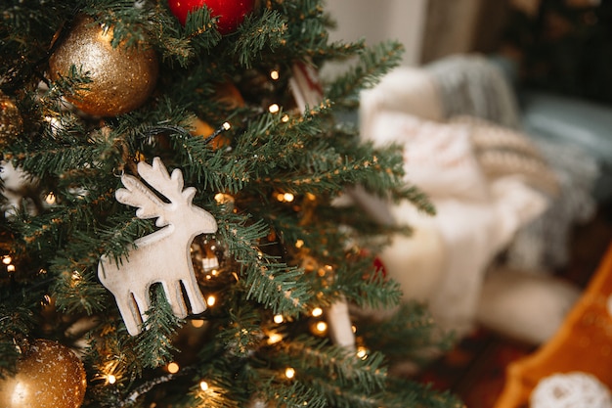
### How much distance lies between the white ornament seen at (156, 246) and the deer leg seen at (130, 312), point to point?
4.2 centimetres

### need width of the deer leg seen at (130, 312)
1.0 centimetres

### Real size comparison: the white ornament seen at (156, 246) versus the deer leg seen at (130, 312). Which is bigger?
The white ornament

### Compute the real length of the deer antler seen at (141, 199).
3.5 centimetres

### the gold glitter bauble seen at (105, 69) how wide
6.0 centimetres

